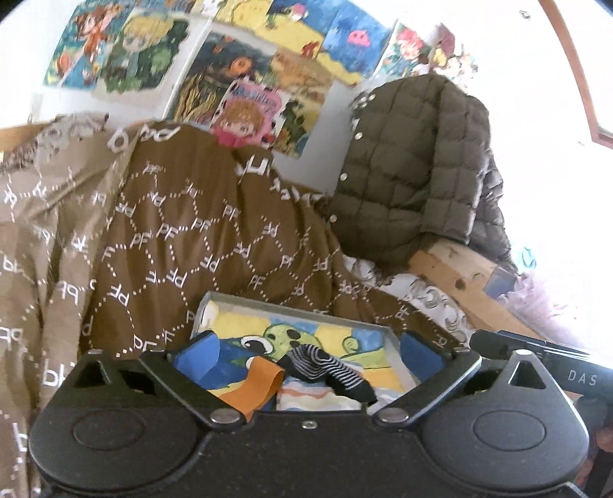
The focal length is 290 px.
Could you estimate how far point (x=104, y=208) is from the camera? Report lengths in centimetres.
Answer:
36.9 cm.
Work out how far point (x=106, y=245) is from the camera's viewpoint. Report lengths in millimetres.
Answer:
333 mm.
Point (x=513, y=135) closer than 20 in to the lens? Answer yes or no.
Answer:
No.
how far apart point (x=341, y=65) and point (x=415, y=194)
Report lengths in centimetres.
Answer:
63.9 cm.
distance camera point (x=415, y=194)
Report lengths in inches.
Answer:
30.9 in.
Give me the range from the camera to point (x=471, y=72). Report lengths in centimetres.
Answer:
115.7 cm.
